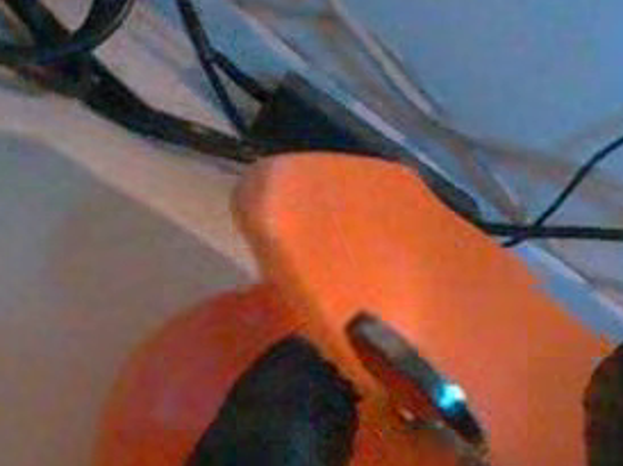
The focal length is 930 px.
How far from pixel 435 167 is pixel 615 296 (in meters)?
0.13

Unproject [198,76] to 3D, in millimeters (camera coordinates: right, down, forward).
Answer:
(-55, -78, 478)

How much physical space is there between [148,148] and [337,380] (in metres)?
0.28

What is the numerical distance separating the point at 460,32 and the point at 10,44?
25.3 centimetres

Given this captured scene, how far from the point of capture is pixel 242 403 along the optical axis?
0.09m

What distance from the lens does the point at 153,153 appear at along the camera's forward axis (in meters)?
0.36

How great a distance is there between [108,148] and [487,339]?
0.507ft

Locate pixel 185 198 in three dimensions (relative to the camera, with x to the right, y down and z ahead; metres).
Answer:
(-0.045, -0.012, 0.344)

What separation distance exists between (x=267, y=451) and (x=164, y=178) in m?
0.28

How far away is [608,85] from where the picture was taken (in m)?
0.49

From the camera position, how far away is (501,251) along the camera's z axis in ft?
0.94

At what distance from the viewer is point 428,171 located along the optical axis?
0.50m

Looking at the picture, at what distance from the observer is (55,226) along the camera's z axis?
271mm

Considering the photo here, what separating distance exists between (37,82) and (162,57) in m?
0.14

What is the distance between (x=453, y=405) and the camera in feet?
0.41

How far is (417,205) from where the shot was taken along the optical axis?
0.27 metres

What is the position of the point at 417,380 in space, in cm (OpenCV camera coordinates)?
(1.5, 2.0, 12.3)

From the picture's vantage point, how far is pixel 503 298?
0.929 ft
